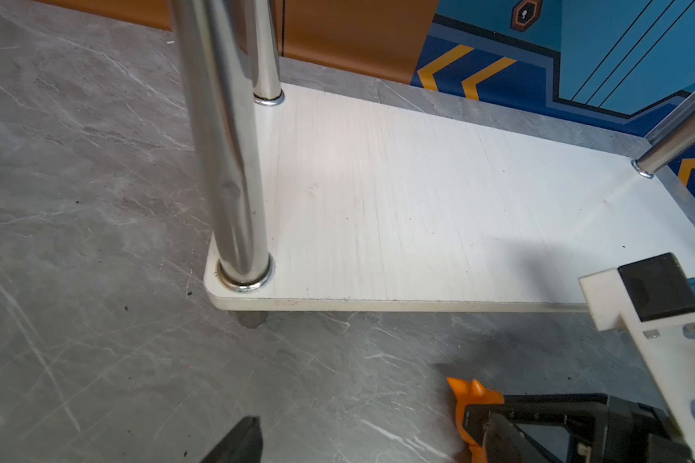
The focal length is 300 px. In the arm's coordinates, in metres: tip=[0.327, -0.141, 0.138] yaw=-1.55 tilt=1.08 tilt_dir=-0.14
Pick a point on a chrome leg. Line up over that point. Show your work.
Chrome leg: pixel (230, 161)
Where the gripper would land: (316, 456)
Error right in the image ≈ -0.058 m
Error up in the image ≈ 0.080 m
Image right, in the arm's axes = (cos(yaw), sin(yaw)) = (cos(-1.55), sin(-1.55)) = (0.021, -1.000)
Image up, in the arm's axes = (-sin(yaw), cos(yaw)) = (1.000, 0.021)
Move = error right × image right + error up × image up = -0.058 × (0.021, -1.000) + 0.080 × (1.000, 0.021) = (0.079, 0.060) m
Goal = tip + move = (0.327, -0.141) + (0.079, 0.060) = (0.406, -0.081) m
Length of the move = √(0.079² + 0.060²) = 0.099 m
Already lined up (within 0.02 m)? 0.099 ≥ 0.02, so no
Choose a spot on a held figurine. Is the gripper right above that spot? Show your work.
Held figurine: pixel (470, 400)
Where the gripper would land: (316, 456)
Error right in the image ≈ 0.108 m
Error up in the image ≈ 0.033 m
Image right, in the arm's axes = (cos(yaw), sin(yaw)) = (cos(-1.55), sin(-1.55)) = (0.021, -1.000)
Image up, in the arm's axes = (-sin(yaw), cos(yaw)) = (1.000, 0.021)
Move = error right × image right + error up × image up = 0.108 × (0.021, -1.000) + 0.033 × (1.000, 0.021) = (0.035, -0.107) m
Goal = tip + move = (0.327, -0.141) + (0.035, -0.107) = (0.362, -0.248) m
Length of the move = √(0.035² + (-0.107)²) = 0.113 m
Lined up (within 0.02 m)? 0.113 ≥ 0.02, so no
